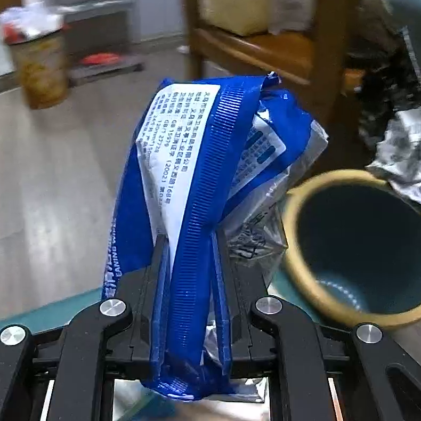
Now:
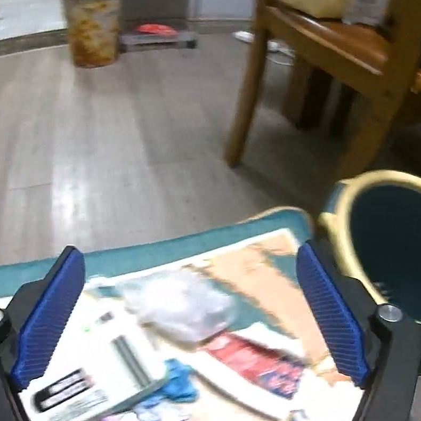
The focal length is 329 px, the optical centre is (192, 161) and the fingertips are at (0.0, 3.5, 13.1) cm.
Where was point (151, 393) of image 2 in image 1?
[134, 414]
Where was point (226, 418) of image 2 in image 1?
out of view
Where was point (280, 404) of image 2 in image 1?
[253, 408]
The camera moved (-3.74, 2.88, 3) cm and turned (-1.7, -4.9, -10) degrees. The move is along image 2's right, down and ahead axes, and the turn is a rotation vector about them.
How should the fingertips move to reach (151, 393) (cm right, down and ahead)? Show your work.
In image 1: (134, 414)
Lens distortion: too large to triangulate
Depth by eye ≈ 19.9 cm
Right of the camera ≈ -3.1 cm
Down from the camera ≈ 17.2 cm
From the fingertips = (right, down, depth) − fingertips = (-3.1, 17.2, 19.9) − (0.0, 3.5, 13.1) = (-3.1, 13.7, 6.8) cm
Would the fingertips close on that exact spot? no
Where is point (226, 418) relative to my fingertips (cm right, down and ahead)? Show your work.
In image 1: out of view, so can't triangulate
Depth by eye ≈ 21.6 cm
Right of the camera ≈ 2.9 cm
Down from the camera ≈ 21.8 cm
From the fingertips = (right, down, depth) − fingertips = (2.9, 21.8, 21.6) − (0.0, 3.5, 13.1) = (2.9, 18.3, 8.5) cm
Would the fingertips close on that exact spot? no
